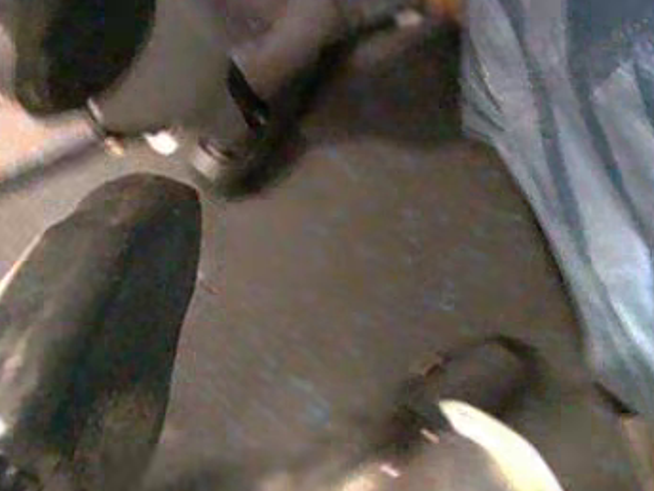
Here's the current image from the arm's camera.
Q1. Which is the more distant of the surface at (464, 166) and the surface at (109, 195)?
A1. The surface at (464, 166)

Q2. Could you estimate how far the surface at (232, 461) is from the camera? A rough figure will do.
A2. 67 cm

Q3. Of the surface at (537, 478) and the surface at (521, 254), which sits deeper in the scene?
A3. The surface at (521, 254)

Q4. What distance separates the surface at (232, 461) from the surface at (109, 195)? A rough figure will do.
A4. 62 cm

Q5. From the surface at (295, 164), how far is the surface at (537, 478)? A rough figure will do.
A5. 37 cm

